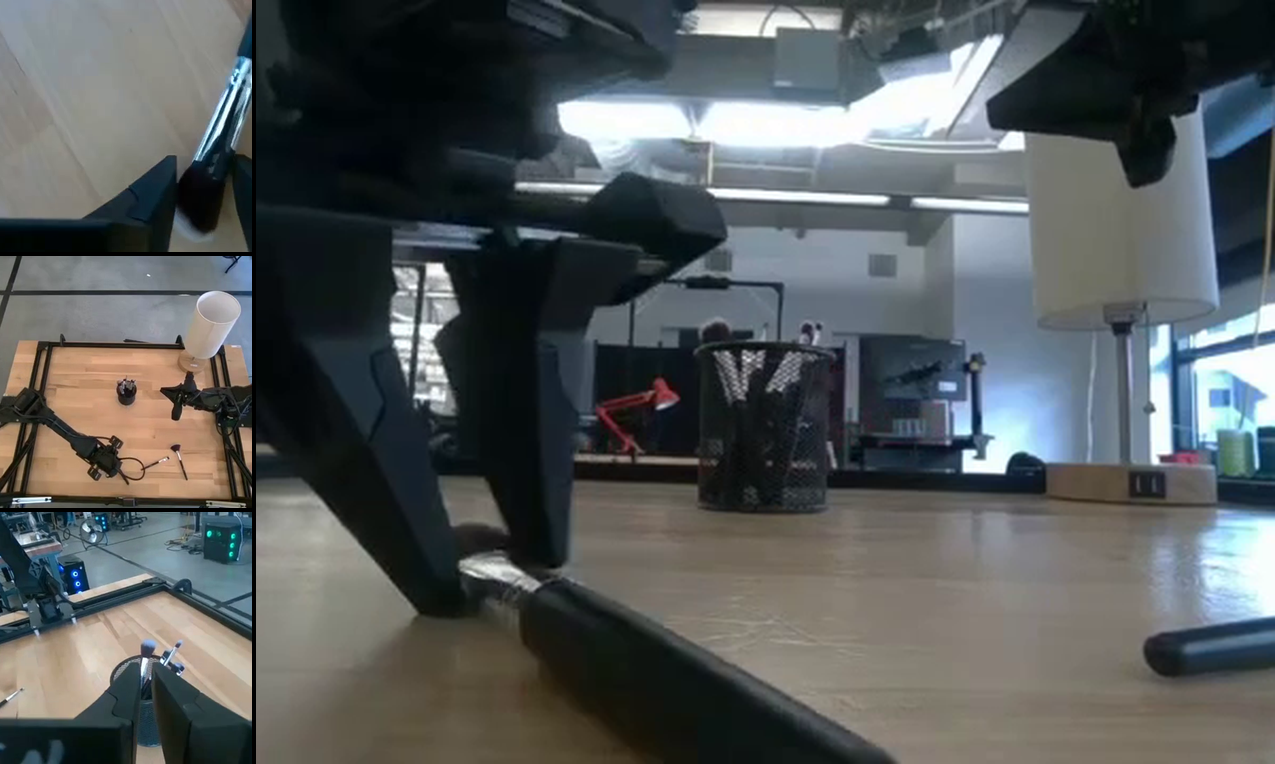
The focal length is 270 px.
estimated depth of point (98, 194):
13.5 cm
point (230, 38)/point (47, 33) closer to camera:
point (230, 38)
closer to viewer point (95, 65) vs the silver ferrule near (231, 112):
the silver ferrule near (231, 112)
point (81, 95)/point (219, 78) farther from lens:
point (81, 95)
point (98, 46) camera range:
13.1 cm
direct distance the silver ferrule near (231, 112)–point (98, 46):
7.0 cm
